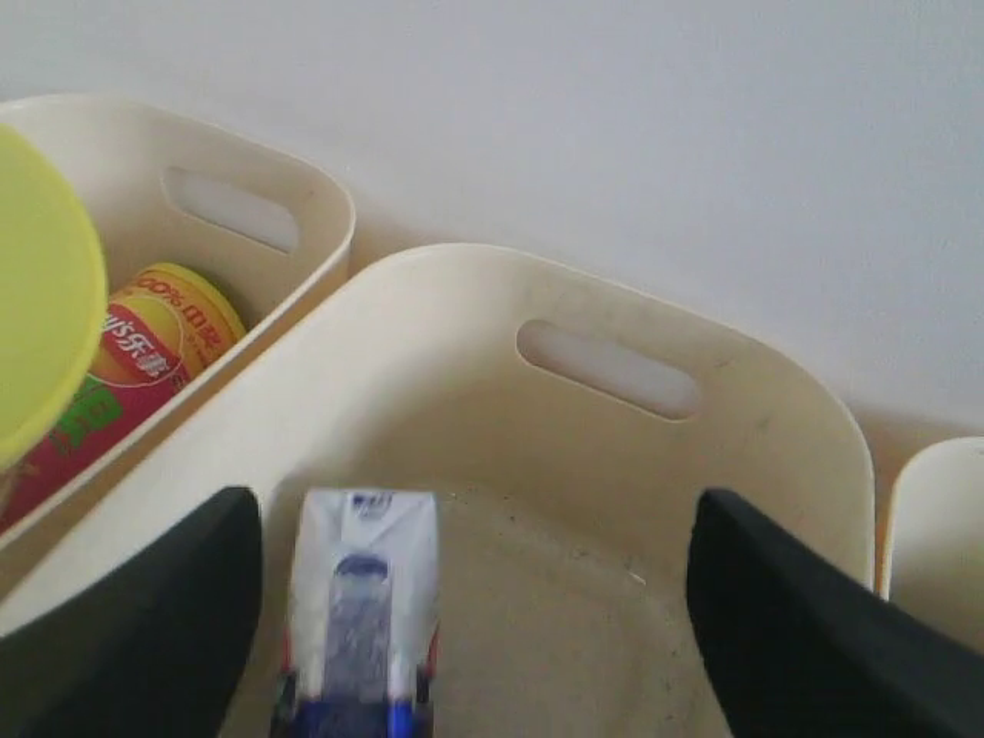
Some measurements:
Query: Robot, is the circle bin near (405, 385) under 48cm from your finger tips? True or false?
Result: True
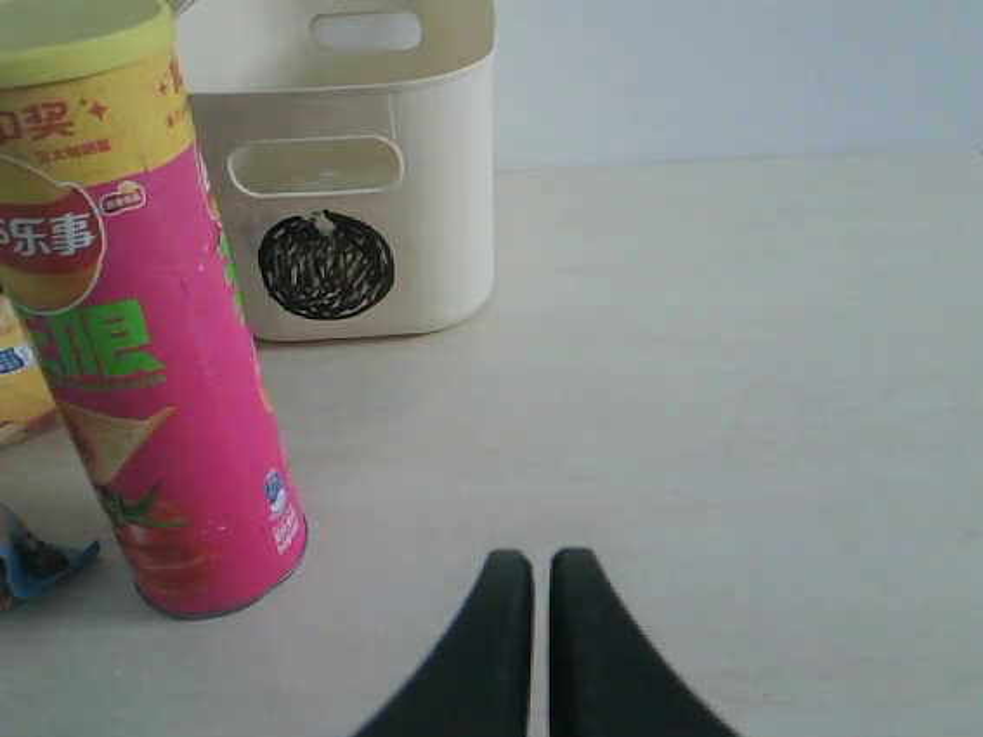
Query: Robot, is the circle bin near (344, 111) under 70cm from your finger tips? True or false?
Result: True
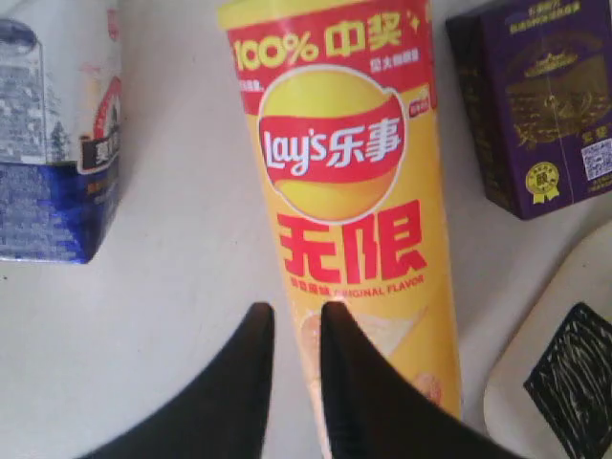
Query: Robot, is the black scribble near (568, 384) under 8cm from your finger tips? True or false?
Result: False
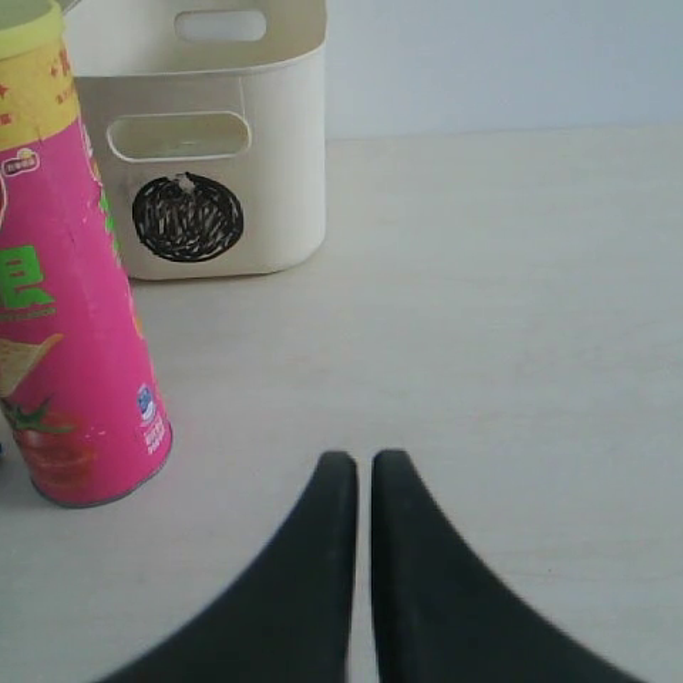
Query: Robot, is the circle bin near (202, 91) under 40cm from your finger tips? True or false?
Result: True
